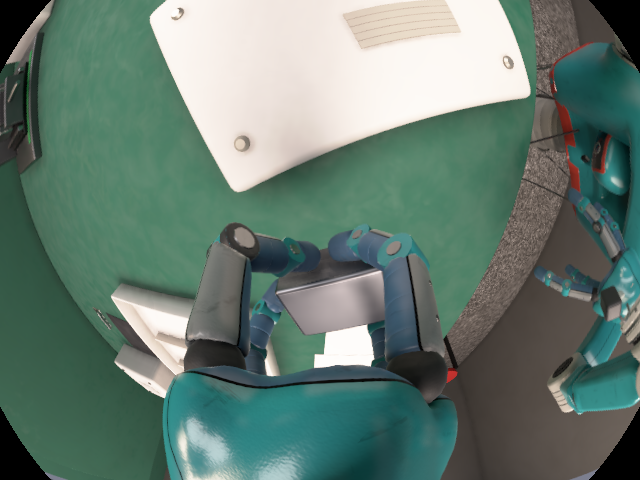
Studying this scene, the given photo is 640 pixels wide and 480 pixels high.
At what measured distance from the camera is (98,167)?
21.7cm

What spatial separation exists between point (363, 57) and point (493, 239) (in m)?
0.311

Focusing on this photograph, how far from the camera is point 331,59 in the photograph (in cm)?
14.1

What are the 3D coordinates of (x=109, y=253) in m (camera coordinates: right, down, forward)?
(-0.458, 0.029, 0.314)

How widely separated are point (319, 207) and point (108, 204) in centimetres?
37.9

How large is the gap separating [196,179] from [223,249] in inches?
9.02

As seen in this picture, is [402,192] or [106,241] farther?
[106,241]

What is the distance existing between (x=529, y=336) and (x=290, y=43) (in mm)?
2313

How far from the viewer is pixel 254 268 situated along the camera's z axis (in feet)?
0.252

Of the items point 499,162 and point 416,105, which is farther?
point 499,162

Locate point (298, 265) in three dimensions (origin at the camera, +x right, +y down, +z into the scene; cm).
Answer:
(-1.0, 1.1, 9.6)

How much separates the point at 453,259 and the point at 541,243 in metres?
1.770

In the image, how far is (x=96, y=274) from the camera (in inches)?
14.17

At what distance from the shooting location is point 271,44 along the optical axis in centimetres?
13.3

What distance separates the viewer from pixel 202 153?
0.220 metres

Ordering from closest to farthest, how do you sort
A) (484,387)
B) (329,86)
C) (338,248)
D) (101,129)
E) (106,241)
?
1. (338,248)
2. (329,86)
3. (101,129)
4. (106,241)
5. (484,387)

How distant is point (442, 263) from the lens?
0.293 meters

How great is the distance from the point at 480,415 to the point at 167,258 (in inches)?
116.66

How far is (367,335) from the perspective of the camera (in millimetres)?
386

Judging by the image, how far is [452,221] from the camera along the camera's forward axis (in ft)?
0.838

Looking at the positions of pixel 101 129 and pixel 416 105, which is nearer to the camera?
pixel 416 105

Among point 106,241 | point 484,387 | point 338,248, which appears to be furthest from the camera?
point 484,387

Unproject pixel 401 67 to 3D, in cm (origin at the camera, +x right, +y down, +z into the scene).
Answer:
(7.2, -15.2, 14.0)
